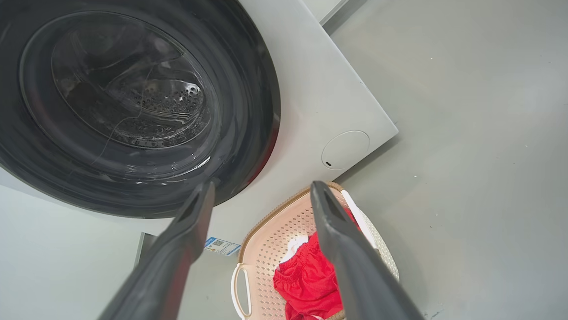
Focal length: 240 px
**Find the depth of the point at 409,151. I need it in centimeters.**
54.5 cm

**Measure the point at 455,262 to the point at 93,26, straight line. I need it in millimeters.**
635 mm

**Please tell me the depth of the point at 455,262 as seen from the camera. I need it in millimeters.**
388 mm

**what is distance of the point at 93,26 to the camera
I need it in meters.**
0.319 m

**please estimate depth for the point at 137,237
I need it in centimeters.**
107.5 cm

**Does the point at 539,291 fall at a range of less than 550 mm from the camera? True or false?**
true

